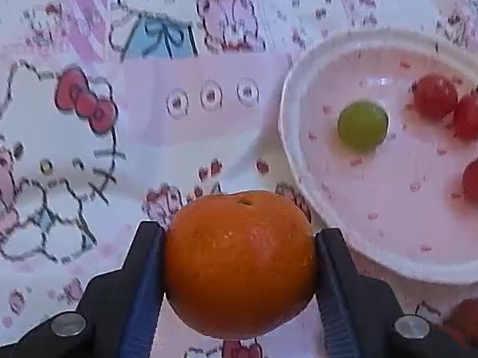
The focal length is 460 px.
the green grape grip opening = 3.3 centimetres
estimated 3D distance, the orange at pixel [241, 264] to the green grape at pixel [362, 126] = 20.4 centimetres
